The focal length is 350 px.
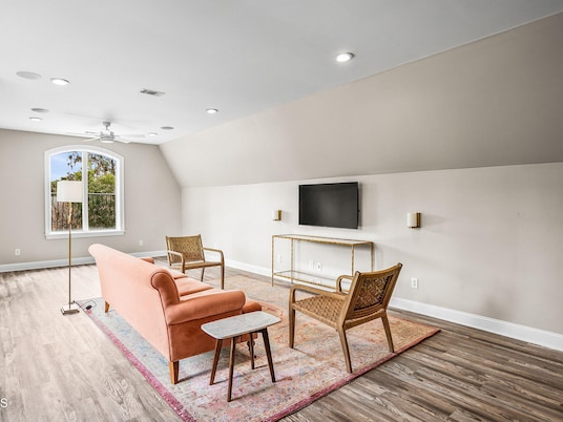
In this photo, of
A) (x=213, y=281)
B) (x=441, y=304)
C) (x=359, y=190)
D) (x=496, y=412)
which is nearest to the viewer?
(x=496, y=412)

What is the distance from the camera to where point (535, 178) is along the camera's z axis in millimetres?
3429

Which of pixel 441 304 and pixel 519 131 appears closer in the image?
pixel 519 131

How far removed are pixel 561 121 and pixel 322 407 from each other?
9.73ft

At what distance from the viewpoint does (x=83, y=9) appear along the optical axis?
7.18 feet

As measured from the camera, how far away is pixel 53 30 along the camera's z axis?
2.45 m

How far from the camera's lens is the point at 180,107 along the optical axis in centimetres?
448

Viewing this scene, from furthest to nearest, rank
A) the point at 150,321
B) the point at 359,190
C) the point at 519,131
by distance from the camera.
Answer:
the point at 359,190 → the point at 519,131 → the point at 150,321

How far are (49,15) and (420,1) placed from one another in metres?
2.39

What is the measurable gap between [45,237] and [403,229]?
21.0 ft

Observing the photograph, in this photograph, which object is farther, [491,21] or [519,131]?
[519,131]

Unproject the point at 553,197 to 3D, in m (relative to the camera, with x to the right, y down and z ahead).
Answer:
(2.50, -0.12, 3.33)

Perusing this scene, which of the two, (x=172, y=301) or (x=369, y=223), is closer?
(x=172, y=301)

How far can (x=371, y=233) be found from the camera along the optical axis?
4.63 meters

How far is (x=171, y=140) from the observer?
692 centimetres

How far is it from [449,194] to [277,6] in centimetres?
280

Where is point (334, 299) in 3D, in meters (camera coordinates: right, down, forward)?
(0.50, 0.84, 3.31)

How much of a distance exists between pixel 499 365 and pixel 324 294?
1.50 meters

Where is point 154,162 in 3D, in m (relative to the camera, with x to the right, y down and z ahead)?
(-2.90, -1.12, 7.83)

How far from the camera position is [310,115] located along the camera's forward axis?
4.36 m

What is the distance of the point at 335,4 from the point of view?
220 centimetres

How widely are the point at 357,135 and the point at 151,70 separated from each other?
241cm

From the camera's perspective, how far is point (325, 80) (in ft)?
11.6
